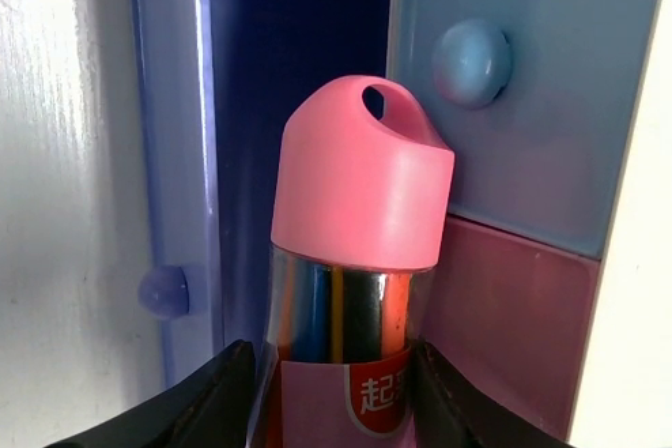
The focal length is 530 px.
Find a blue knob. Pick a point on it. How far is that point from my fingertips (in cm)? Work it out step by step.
Where the fingertips would meet: pixel (332, 353), depth ~ 14.9 cm
Blue knob: pixel (474, 53), depth ~ 11.7 cm
Ahead = object depth - fingertip depth = 11.7 - 14.9 = -3.2 cm
Right of the fingertips ~ 3.3 cm
Down from the fingertips ~ -7.0 cm
Distance = sqrt(ahead**2 + right**2 + down**2) = sqrt((-3.2)**2 + 3.3**2 + (-7.0)**2) = 8.4 cm
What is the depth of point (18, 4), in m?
0.17
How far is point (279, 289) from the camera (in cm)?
13.2
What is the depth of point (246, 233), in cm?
23.3
